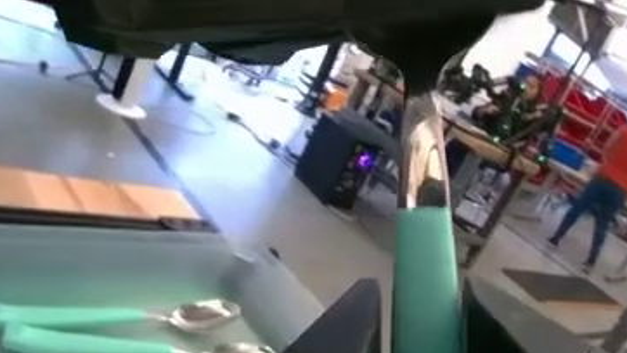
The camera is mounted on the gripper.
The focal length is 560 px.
Input: how much farther is the surface at (572, 275) compared to the surface at (37, 275)
Output: 4.01m
Input: Seen from the camera, which is farther off, the surface at (194, 305) or the surface at (284, 191)?
Output: The surface at (284, 191)
Input: How far is the surface at (392, 222) to the surface at (194, 305)?
Output: 3.33m
